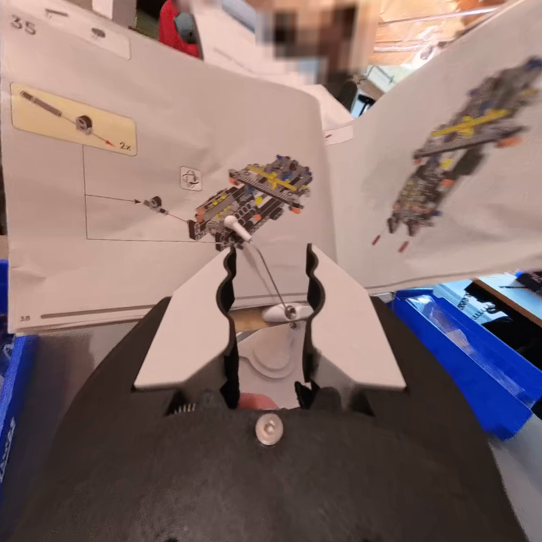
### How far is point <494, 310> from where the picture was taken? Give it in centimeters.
171.5

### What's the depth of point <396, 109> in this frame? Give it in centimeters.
20.6

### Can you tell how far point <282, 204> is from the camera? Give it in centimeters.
19.4

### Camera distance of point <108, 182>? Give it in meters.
0.145

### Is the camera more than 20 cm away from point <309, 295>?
No.

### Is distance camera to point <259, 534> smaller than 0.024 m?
No.

